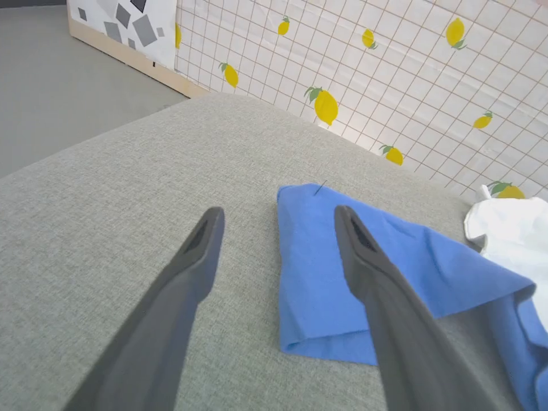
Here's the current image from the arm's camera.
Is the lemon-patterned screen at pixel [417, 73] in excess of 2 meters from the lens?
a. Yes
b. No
b
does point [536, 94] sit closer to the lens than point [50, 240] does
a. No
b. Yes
a
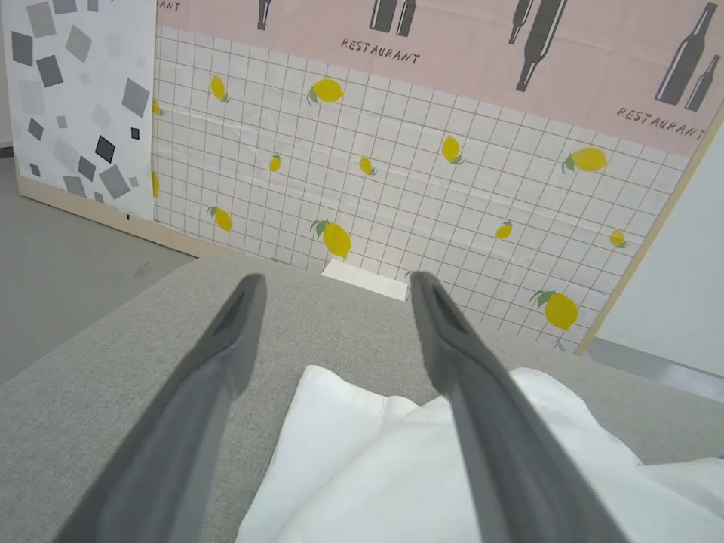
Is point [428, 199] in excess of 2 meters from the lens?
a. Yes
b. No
b
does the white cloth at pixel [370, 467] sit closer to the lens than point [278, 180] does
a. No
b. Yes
b
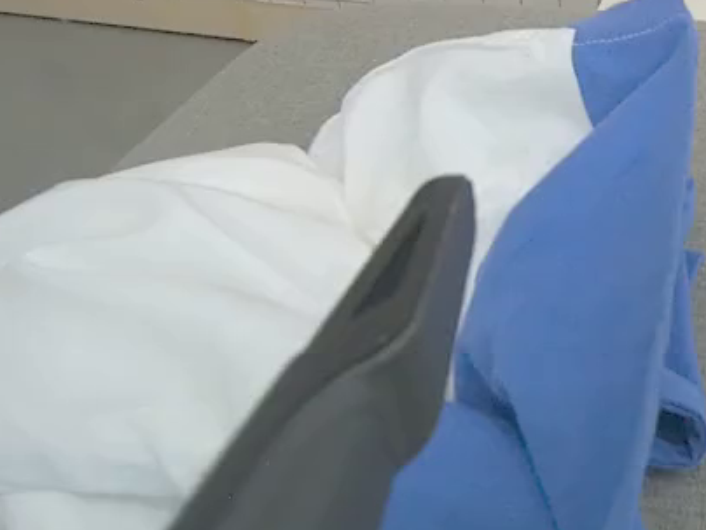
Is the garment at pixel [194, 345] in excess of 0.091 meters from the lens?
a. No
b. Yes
b
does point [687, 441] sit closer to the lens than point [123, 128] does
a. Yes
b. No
a
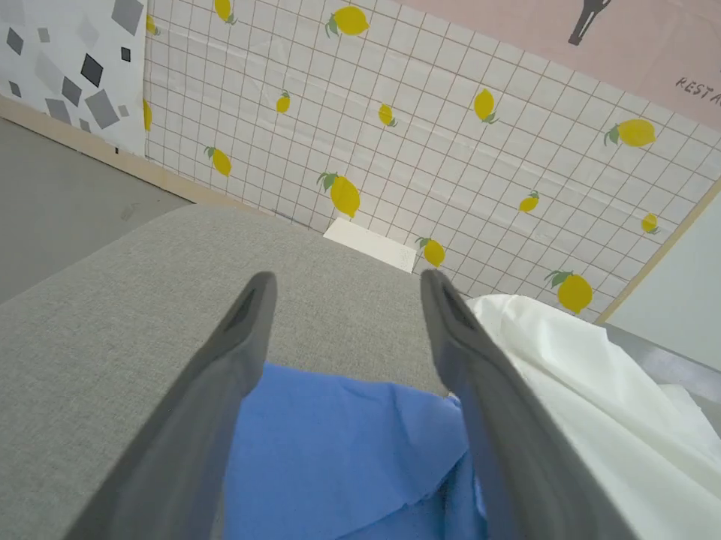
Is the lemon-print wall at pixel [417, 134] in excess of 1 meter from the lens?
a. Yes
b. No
b
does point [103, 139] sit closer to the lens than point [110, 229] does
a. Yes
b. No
b
